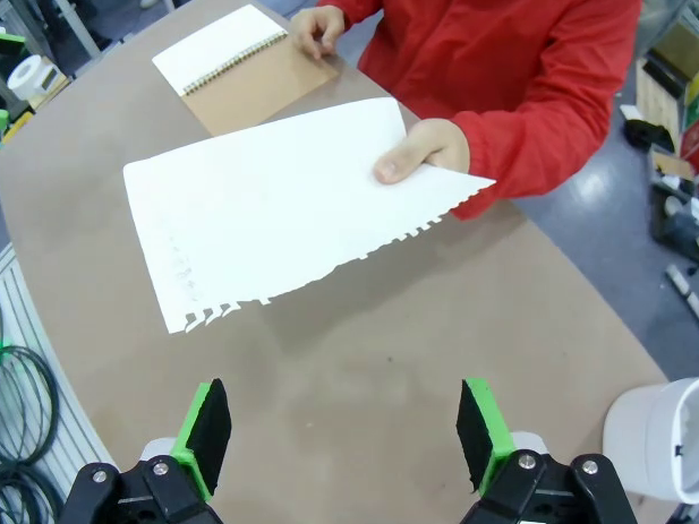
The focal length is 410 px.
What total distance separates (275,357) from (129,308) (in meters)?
0.203

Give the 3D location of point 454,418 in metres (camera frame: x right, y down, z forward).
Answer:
(0.115, 0.170, 0.418)

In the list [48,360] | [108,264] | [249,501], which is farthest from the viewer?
[48,360]

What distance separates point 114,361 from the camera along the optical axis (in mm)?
445

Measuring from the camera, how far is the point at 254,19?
2.087 feet

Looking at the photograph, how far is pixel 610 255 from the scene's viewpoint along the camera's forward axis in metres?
1.409

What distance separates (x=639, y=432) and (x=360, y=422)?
305mm

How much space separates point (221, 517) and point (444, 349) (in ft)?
1.052

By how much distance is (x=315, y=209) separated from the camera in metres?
0.264

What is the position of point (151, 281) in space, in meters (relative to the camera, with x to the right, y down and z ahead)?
(-0.250, 0.023, 0.478)

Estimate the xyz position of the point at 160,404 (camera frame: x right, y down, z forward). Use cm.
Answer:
(-22.2, 16.6, 42.8)

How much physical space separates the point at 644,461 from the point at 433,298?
304 millimetres

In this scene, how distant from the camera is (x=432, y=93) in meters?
0.627

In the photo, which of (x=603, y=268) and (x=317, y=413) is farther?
(x=603, y=268)

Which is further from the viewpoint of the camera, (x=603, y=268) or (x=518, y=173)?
(x=603, y=268)

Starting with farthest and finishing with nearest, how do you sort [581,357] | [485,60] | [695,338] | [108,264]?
1. [695,338]
2. [485,60]
3. [108,264]
4. [581,357]

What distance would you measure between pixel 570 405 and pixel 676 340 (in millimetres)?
1398

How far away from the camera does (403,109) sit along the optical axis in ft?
1.826

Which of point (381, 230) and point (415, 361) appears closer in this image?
point (381, 230)

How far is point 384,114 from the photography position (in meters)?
0.306

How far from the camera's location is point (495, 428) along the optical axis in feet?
0.333

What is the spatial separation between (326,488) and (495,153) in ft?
1.257

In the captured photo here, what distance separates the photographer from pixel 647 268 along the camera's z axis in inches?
54.79
